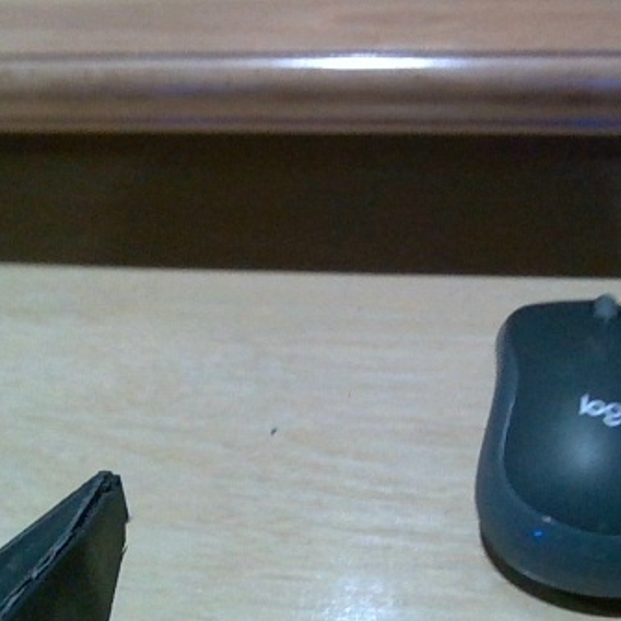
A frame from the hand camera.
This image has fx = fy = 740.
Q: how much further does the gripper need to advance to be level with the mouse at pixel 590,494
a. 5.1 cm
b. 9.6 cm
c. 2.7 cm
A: a
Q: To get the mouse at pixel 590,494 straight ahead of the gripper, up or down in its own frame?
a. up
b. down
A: b
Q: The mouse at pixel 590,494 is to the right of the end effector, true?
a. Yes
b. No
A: a
